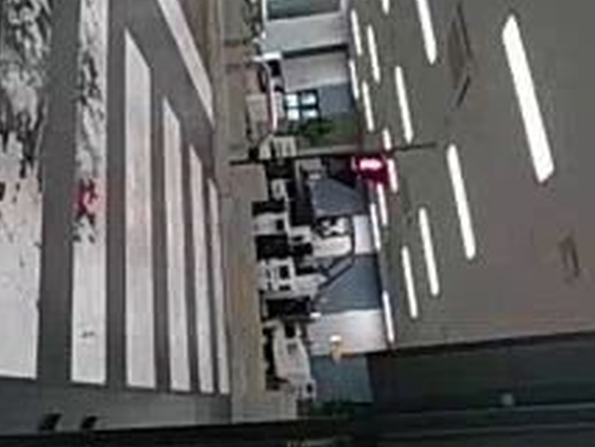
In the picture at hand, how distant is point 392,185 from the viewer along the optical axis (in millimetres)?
6641

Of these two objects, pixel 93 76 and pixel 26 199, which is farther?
pixel 93 76

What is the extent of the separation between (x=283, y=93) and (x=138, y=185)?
11.011ft

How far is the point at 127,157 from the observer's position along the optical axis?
11.560 ft

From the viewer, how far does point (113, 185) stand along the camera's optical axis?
10.558ft

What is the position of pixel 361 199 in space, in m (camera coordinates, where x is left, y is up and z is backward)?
(-0.660, 0.264, -6.766)

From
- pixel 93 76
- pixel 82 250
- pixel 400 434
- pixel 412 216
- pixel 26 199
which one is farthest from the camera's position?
pixel 412 216

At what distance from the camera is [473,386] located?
5.193ft

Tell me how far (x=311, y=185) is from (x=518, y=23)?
115.49 inches

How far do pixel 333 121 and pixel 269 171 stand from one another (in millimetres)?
885

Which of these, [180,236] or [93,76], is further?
[180,236]

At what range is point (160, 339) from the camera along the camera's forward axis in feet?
12.59

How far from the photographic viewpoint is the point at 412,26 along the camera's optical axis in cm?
628.3

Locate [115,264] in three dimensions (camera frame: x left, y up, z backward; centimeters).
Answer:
(97.8, -21.9, -316.7)

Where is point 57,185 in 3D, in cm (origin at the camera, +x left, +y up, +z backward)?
(104.0, 16.3, -250.0)

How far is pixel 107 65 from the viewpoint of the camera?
10.918 feet

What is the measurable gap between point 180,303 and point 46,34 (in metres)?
2.39

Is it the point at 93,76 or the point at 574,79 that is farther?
the point at 574,79

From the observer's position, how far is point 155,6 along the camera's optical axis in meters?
4.52

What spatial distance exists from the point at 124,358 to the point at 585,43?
305.5 cm

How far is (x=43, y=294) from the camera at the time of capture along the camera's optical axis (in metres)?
2.29

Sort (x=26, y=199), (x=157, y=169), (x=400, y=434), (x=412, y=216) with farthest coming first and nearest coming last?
1. (x=412, y=216)
2. (x=157, y=169)
3. (x=26, y=199)
4. (x=400, y=434)

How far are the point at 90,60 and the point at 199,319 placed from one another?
8.441ft
